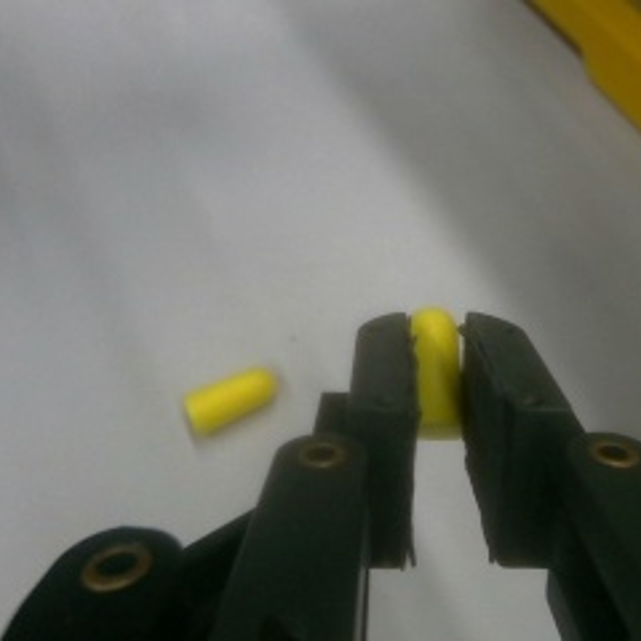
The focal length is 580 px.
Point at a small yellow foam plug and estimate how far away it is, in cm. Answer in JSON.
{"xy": [217, 404], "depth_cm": 15.4}
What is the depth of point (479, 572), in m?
0.146
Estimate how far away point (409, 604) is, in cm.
14.3
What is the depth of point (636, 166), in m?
0.206
